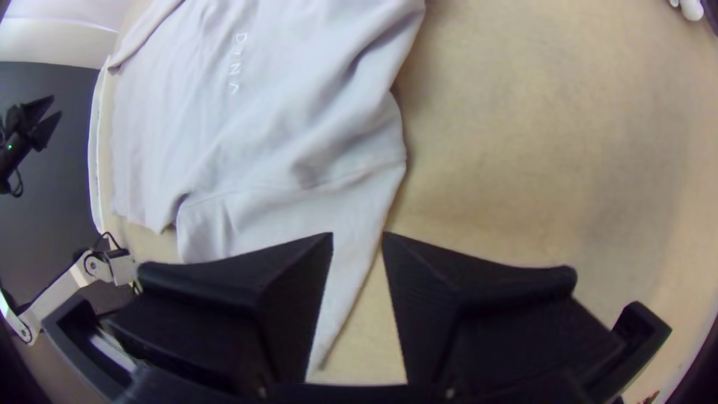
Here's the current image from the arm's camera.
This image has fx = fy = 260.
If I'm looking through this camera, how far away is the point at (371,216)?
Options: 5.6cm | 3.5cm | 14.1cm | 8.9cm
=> 14.1cm
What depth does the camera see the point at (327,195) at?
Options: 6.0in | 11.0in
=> 6.0in
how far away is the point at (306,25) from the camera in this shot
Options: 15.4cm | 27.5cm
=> 15.4cm
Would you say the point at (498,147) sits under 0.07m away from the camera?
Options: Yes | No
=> No
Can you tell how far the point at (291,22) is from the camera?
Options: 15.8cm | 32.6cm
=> 15.8cm
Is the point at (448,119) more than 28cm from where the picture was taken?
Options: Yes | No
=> No
